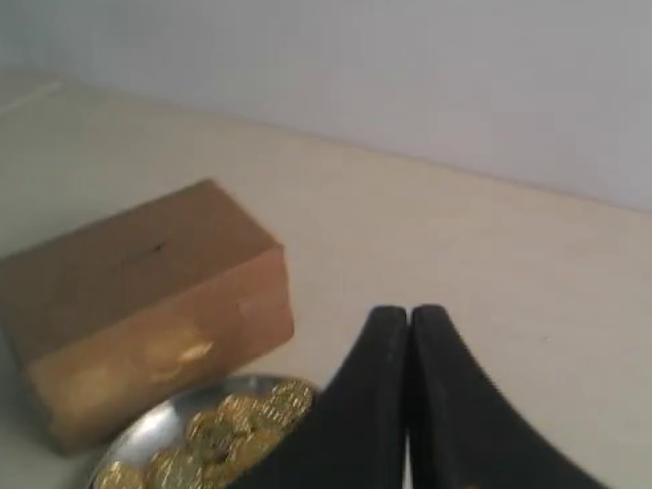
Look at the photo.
Operator: Measure how far the plate at pixel (141,436) sits above or below the gripper's centerline in the wrist view. Answer in a sentence.
Robot: In the end effector's frame, the plate at pixel (141,436)'s up/down displacement from the approach line is 274 mm down.
Operator: How far to the left or right of where the gripper is pointing is the coins at pixel (209,444)? Answer in a sentence.
Robot: To line the gripper up with the coins at pixel (209,444), it needs to move 139 mm to the left.
Operator: How far is the box at pixel (141,290) laterally from where the fingertips are? Answer in a sentence.
Robot: The left/right displacement of the box at pixel (141,290) relative to the tool tip is 184 mm to the left.
